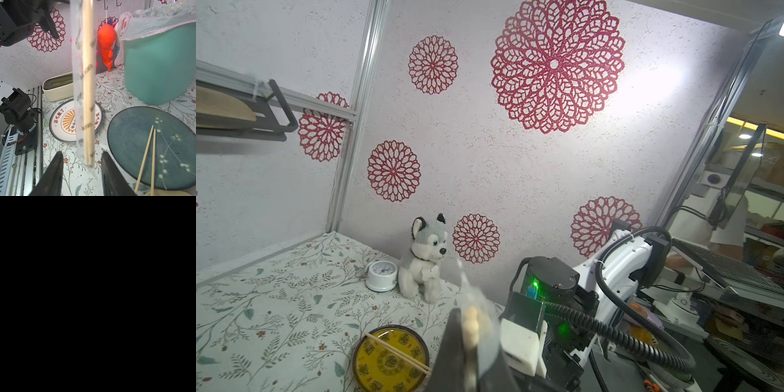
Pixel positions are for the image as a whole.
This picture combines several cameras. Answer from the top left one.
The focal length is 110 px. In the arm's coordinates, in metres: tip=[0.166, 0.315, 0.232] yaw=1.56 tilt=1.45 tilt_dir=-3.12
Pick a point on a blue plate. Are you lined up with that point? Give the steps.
Blue plate: at (138, 132)
Going straight down, the gripper lands at: (84, 164)
Offset right in the picture: about 0.126 m
Offset up in the picture: about 0.164 m
Picture right, in the arm's axes = (cos(yaw), sin(yaw)) = (cos(1.56), sin(1.56)) = (0.011, 1.000)
Picture up, in the arm's axes = (-sin(yaw), cos(yaw)) = (-1.000, 0.011)
Move = offset right * picture right + offset up * picture up = 0.126 * (0.011, 1.000) + 0.164 * (-1.000, 0.011) = (-0.163, 0.128) m
New position = tip + move = (0.166, 0.315) + (-0.163, 0.128) = (0.003, 0.443) m
Distance to move = sqrt((-0.163)^2 + 0.128^2) = 0.207 m
Lined up (within 0.02 m)? 0.207 >= 0.02, so no
